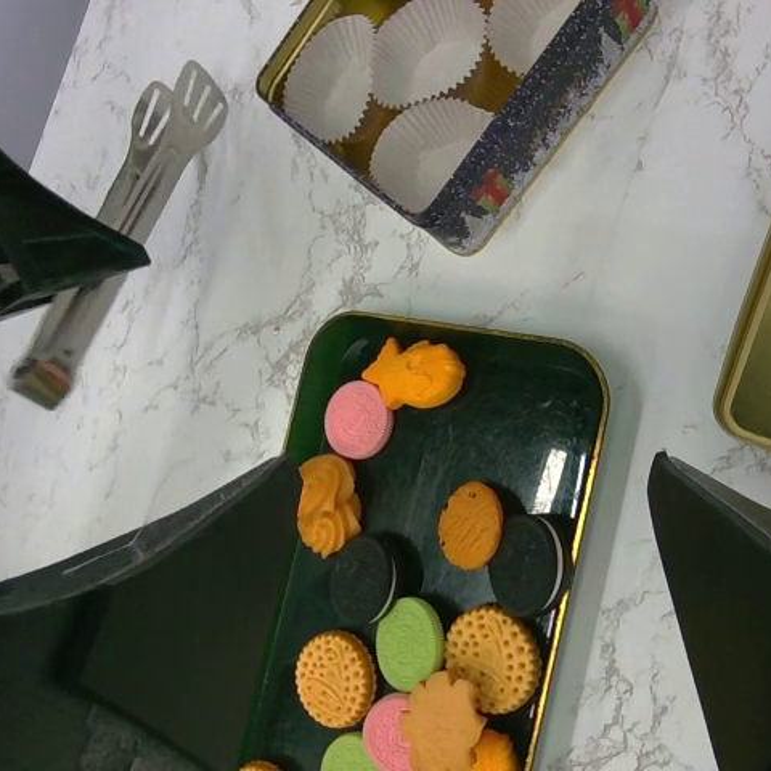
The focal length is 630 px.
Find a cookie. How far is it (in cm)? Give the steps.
Position in the image: (402, 643)
Opposite edges: (410, 598), (410, 691)
Span in the image = 691 - 598 = 93 px
Physical span ≈ 4.3 cm
Distance from the camera = focal length × physical span / span in the image = 630 × 4.3 / 93 = 29.1 cm
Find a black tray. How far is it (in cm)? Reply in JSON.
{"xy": [530, 402], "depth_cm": 31.8}
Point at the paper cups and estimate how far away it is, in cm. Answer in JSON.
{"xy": [426, 48], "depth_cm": 37.9}
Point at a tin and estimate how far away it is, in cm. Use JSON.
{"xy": [530, 129], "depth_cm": 31.1}
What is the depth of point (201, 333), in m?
0.445
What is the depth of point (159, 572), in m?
0.086
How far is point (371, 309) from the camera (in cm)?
37.9
